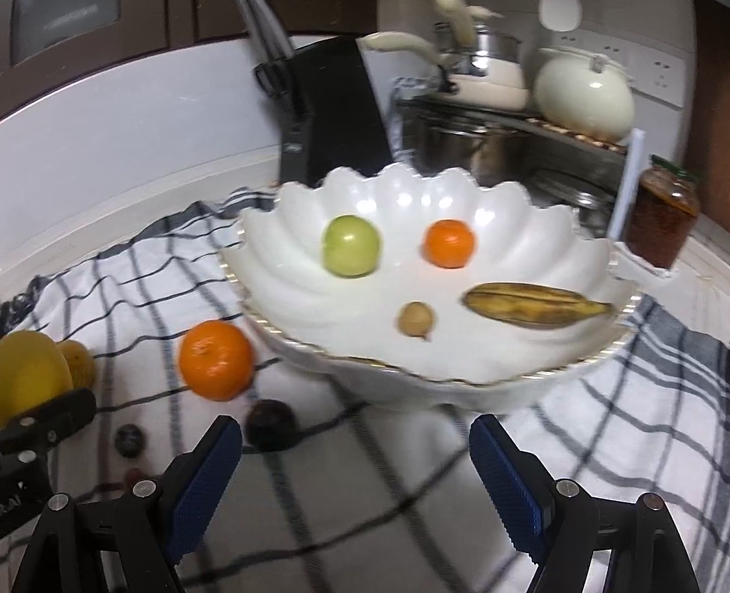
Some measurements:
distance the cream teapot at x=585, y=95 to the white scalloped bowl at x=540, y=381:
43.5 centimeters
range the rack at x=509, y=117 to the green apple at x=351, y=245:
34.9 centimeters
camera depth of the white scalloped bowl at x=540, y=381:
10.9 centimeters
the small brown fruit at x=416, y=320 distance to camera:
20.8 centimeters
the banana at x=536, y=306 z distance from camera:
20.4 centimeters
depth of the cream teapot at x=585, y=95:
32.0 centimeters
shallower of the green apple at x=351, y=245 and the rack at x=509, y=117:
the green apple
